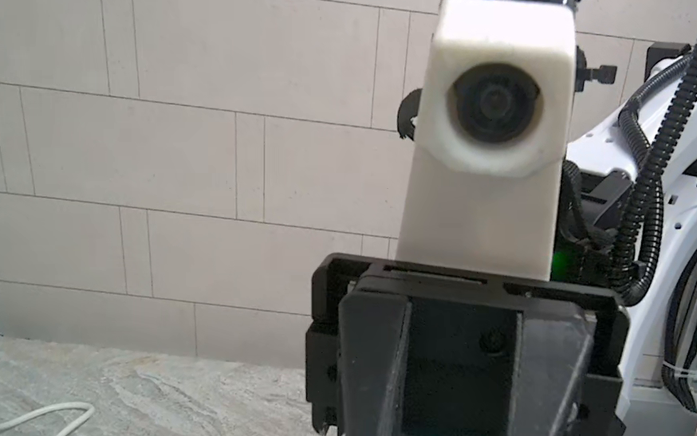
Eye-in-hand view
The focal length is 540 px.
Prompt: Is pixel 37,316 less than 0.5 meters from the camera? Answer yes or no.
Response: No.

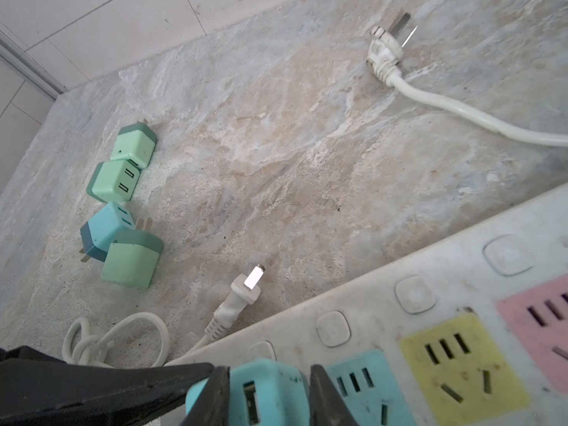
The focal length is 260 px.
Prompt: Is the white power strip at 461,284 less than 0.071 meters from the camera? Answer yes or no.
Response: No.

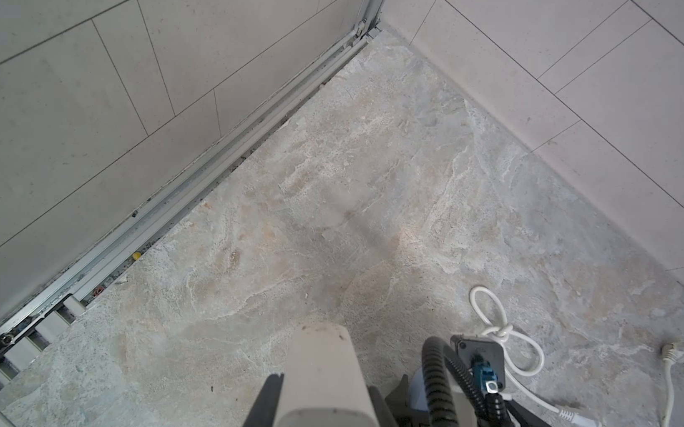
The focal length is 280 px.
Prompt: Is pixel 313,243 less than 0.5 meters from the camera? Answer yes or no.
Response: Yes.

